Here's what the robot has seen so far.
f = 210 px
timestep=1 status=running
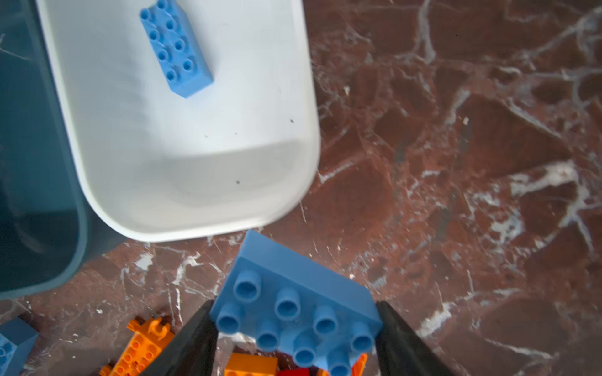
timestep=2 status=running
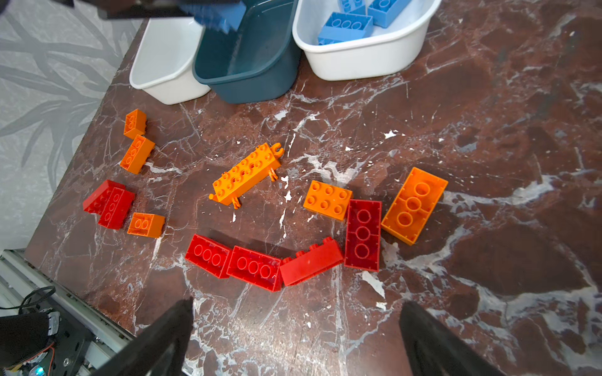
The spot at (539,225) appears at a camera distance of 182mm.
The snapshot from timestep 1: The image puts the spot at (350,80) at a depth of 184mm.
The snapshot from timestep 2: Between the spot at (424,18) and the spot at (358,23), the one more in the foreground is the spot at (424,18).
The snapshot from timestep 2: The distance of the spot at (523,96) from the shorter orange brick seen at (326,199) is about 222mm.
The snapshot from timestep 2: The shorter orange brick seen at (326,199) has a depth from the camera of 236mm.
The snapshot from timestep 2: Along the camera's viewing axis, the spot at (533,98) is 212mm out.
